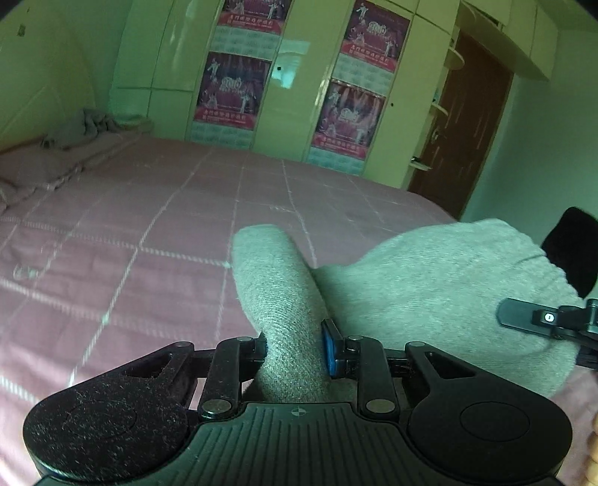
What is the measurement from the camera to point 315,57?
4.681 feet

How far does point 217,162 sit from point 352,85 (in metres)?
1.165

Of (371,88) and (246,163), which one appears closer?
(246,163)

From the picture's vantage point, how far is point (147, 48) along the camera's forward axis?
121.6cm

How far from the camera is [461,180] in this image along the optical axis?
2698 millimetres

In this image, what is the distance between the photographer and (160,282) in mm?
391

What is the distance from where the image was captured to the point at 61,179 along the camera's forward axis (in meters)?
0.536

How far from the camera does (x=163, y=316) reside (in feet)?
1.122

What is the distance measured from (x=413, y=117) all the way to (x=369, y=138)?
37.8 centimetres

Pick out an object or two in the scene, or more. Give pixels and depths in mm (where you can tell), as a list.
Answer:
- brown door [467,142]: 2427 mm
- pink bed [150,232]: 481 mm
- grey knitted pants [430,299]

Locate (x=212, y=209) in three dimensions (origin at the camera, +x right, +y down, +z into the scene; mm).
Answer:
(-198, -121, 630)

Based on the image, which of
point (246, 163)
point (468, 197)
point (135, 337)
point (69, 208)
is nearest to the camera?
point (135, 337)

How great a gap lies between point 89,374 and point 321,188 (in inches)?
35.18

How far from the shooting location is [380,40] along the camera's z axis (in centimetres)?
136.8

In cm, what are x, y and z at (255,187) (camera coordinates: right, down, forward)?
(-12.7, -22.4, 83.0)

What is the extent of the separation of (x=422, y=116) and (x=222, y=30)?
1478 mm

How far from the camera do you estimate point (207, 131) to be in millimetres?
1630

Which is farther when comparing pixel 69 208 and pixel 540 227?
pixel 540 227
